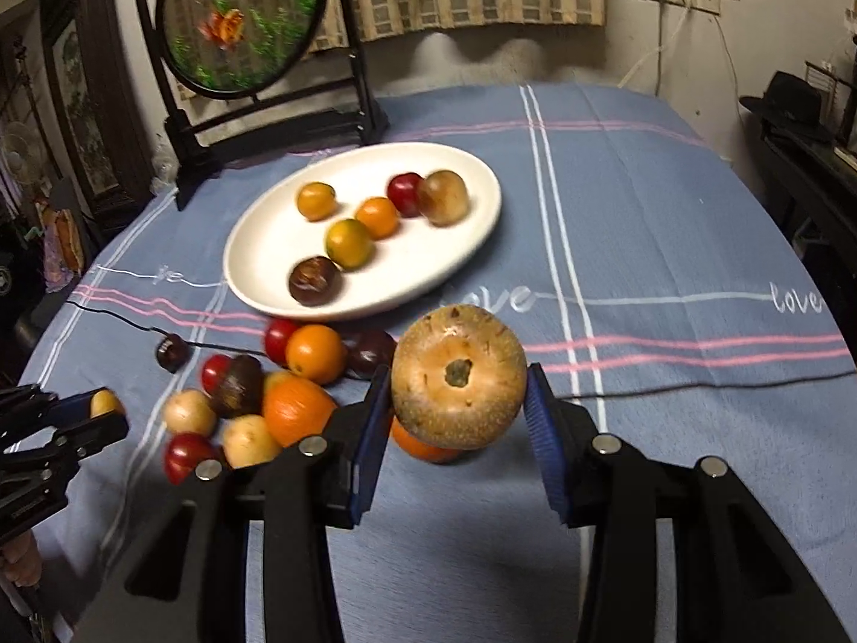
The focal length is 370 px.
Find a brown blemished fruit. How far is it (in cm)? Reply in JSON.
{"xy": [458, 361], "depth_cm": 10.5}
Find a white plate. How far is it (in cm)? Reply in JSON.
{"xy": [270, 239], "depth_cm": 33.2}
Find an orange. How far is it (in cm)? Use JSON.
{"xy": [297, 408], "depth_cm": 16.8}
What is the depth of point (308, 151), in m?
0.507
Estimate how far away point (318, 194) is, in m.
0.331
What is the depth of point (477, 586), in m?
0.127
